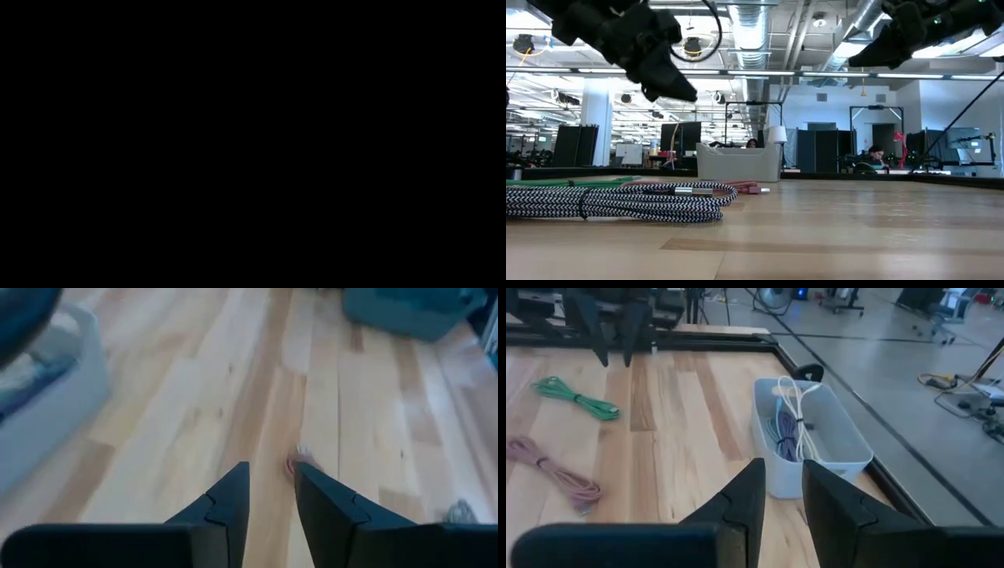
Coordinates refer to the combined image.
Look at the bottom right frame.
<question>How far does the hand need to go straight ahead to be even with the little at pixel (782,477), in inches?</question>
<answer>about 7.9 inches</answer>
